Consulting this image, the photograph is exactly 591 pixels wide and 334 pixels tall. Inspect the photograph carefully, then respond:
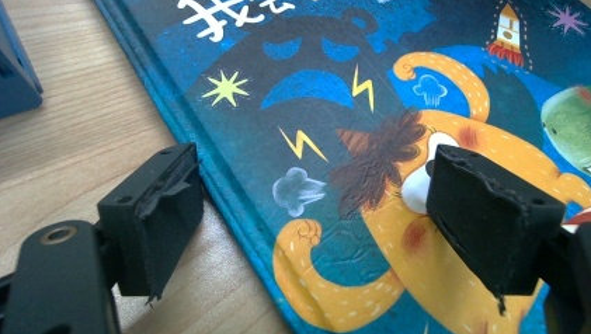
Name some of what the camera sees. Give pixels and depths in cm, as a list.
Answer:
- orange cartoon creature (435, 230): 10.4 cm

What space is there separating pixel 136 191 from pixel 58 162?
59mm

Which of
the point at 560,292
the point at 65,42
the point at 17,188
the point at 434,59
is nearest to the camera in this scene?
the point at 560,292

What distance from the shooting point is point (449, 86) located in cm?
14.2

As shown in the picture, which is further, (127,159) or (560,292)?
(127,159)

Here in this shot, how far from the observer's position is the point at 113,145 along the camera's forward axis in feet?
0.36

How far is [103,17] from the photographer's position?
0.13 metres

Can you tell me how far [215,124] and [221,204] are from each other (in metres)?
0.03

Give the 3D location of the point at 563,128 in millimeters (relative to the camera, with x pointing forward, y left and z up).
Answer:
(144, -128, 18)

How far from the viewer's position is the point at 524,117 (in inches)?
5.62

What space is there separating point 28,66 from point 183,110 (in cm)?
6.2

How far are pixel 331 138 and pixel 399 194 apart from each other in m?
0.03

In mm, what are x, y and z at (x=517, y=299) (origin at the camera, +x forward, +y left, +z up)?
(98, -72, -43)

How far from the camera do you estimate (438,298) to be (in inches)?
3.77

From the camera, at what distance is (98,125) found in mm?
111

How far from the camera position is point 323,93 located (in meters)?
0.12

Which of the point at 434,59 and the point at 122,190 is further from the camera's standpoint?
the point at 434,59

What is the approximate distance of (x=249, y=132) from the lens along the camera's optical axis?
0.11 metres
